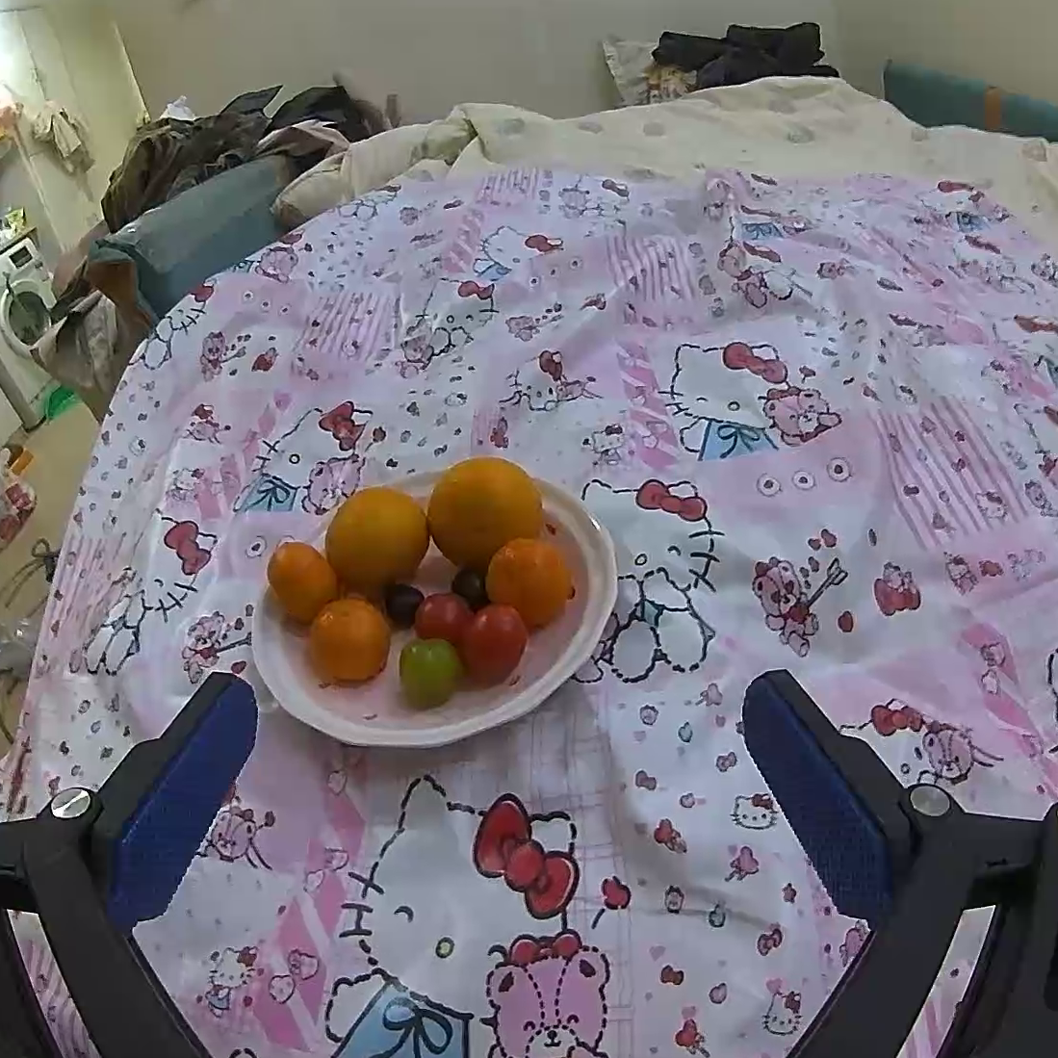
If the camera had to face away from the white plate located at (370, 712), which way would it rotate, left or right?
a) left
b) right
b
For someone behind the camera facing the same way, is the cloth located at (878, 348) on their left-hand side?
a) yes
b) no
b
